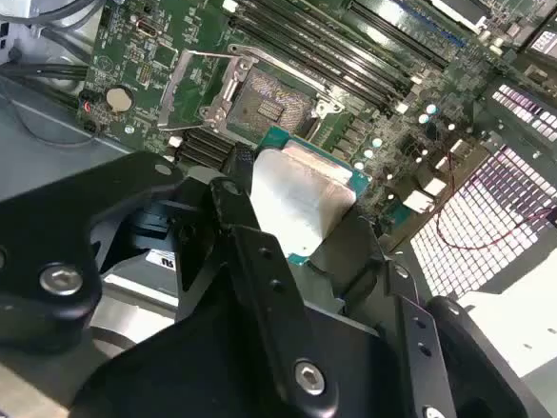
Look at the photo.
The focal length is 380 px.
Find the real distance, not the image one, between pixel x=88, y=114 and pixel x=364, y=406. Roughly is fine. 32 centimetres.
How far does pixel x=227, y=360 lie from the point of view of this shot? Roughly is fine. 7 centimetres.
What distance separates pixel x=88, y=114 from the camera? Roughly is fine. 32 centimetres.
